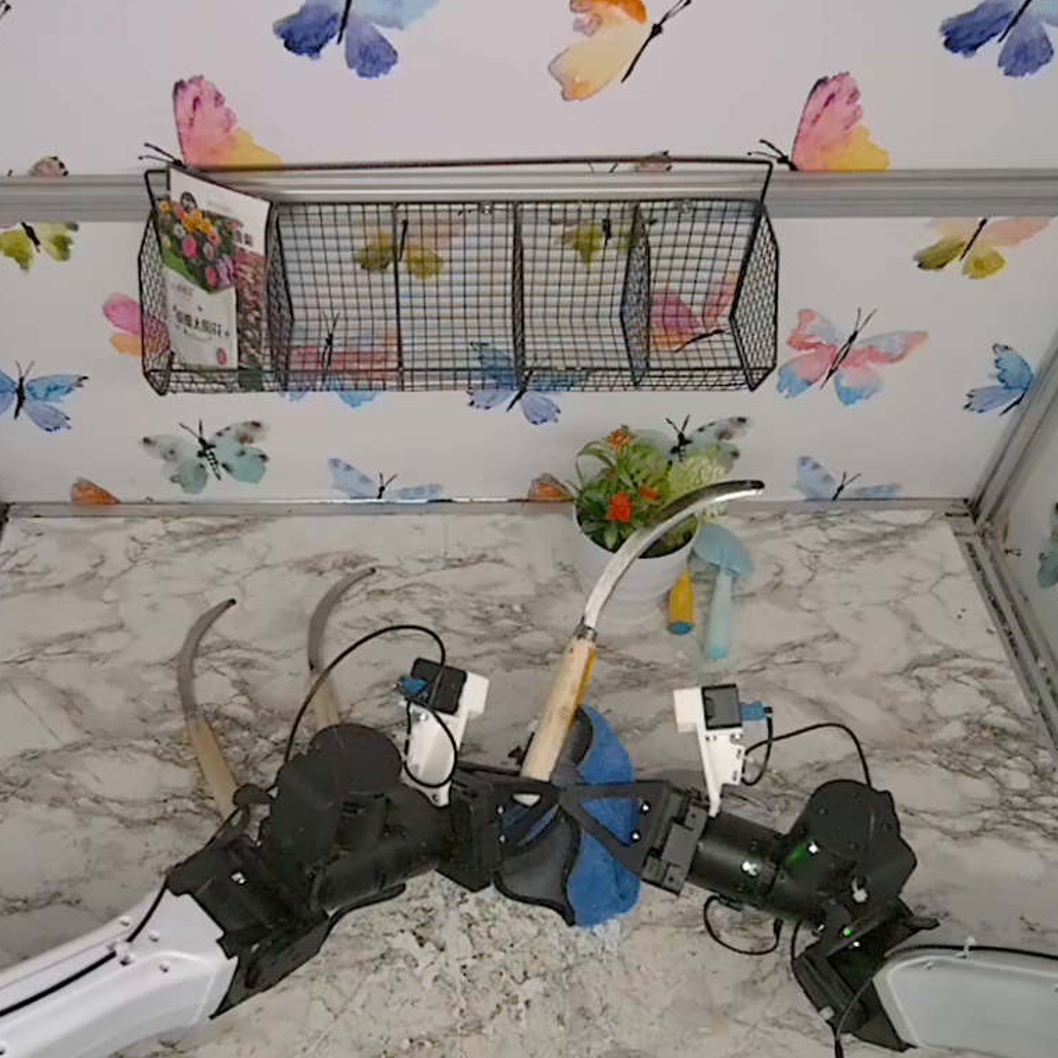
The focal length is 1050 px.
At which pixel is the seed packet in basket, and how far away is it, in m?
(211, 237), 0.892 m
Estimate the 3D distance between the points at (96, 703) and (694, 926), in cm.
61.4
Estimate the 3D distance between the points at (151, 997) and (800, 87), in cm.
87.5
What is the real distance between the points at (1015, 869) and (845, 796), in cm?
40.4
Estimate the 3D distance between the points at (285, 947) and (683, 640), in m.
0.638
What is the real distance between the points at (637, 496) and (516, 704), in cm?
33.9
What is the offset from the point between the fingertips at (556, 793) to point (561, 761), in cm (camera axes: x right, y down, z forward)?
0.2, -2.5, -0.9
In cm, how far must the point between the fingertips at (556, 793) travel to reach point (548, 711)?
6.0
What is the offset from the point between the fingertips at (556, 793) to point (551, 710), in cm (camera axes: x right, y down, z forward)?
-0.4, -6.1, 0.0
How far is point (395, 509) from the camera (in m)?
1.263
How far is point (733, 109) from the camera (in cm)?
92.3
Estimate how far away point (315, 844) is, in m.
0.601
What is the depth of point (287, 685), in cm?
107.5
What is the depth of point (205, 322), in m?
0.943
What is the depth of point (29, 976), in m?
0.504
